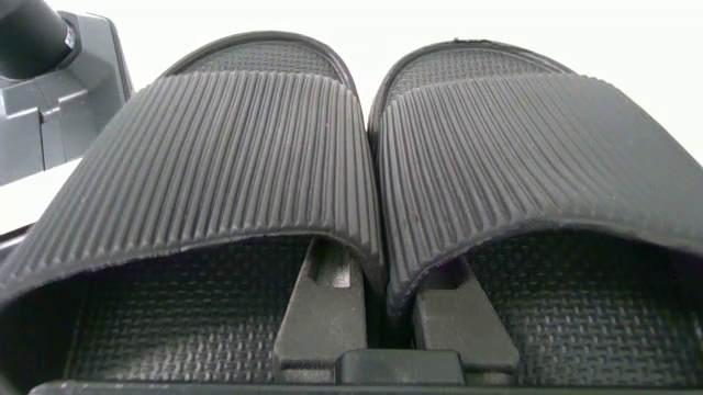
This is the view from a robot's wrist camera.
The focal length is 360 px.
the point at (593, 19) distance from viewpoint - 33 cm
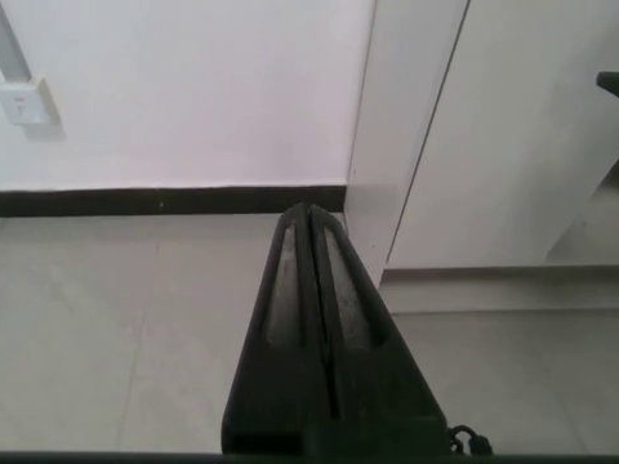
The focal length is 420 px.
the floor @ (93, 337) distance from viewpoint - 54 cm
